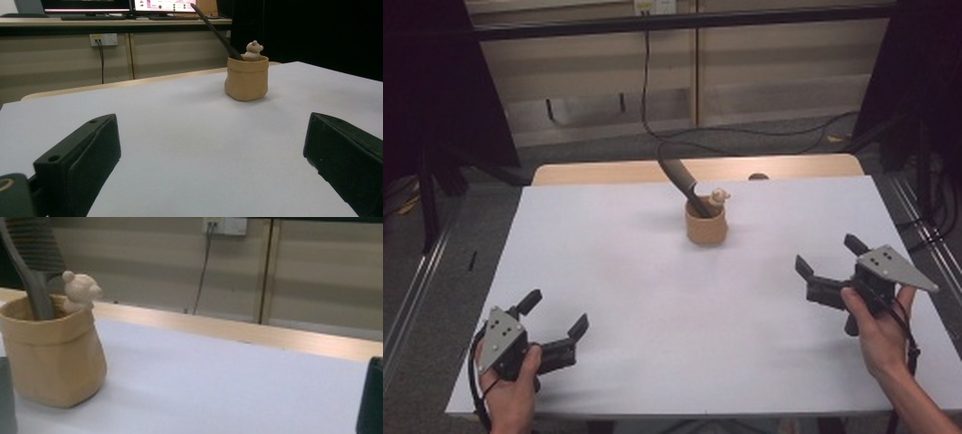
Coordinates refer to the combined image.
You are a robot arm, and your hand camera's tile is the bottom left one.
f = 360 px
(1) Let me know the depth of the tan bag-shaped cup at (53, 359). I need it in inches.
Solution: 10.4 in
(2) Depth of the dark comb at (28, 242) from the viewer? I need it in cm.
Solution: 32.3 cm
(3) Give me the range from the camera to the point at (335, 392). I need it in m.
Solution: 0.320 m
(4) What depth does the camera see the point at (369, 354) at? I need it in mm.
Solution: 437 mm
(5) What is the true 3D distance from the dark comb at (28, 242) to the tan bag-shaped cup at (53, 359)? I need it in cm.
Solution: 12.7 cm
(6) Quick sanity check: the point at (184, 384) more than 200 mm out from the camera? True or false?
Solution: true
